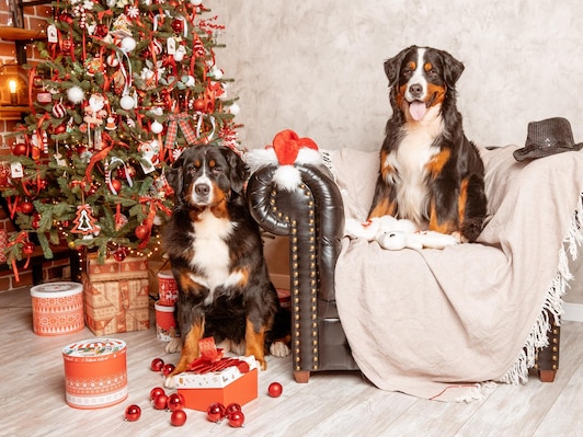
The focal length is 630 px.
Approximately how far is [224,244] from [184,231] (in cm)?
19

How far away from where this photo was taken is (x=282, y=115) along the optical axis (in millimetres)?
4489

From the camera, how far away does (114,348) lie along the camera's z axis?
8.09 feet

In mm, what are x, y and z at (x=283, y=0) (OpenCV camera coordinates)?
(-57, -1519, 4380)

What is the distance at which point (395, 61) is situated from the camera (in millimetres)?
3011

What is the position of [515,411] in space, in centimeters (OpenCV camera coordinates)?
(86, 74, 239)

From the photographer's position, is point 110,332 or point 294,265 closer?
point 294,265

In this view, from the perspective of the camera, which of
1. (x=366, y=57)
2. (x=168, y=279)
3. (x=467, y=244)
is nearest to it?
(x=467, y=244)

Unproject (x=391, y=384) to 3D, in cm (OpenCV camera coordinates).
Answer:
(42, 69, 260)

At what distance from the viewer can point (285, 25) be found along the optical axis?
14.4 feet

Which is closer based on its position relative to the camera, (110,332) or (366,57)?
(110,332)

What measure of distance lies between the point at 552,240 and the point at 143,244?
2094 millimetres

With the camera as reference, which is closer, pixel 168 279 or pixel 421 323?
pixel 421 323

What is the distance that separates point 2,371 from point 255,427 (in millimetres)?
1358

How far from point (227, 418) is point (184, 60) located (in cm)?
234

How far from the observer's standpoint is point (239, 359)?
255 centimetres

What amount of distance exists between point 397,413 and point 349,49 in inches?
101

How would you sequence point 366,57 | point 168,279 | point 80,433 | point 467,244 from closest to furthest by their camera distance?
1. point 80,433
2. point 467,244
3. point 168,279
4. point 366,57

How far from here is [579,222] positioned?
258cm

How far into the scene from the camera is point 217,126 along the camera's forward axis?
12.7 ft

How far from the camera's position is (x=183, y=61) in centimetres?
387

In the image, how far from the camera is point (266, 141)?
4.60 metres

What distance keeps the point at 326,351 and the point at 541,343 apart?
35.1 inches
